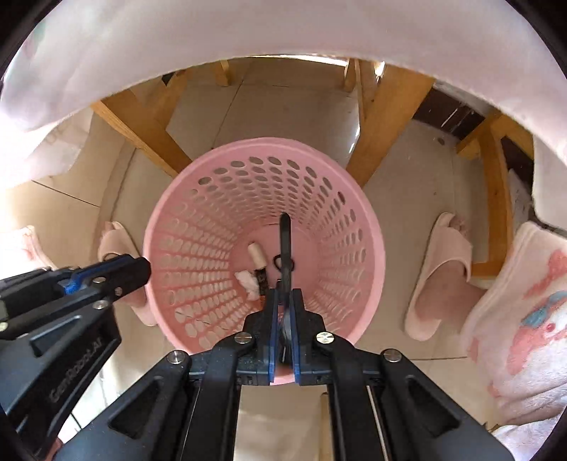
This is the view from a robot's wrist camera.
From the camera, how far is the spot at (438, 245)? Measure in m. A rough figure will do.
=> Its depth is about 0.35 meters.
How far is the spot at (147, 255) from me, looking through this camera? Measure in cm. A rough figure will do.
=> 20 centimeters, roughly.
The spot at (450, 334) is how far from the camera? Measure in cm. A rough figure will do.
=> 35 centimeters or so.
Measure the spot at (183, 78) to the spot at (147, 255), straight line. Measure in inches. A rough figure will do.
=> Around 14 inches.
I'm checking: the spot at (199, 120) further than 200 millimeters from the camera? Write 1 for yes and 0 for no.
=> 1
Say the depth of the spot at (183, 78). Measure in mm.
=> The depth is 302 millimeters.
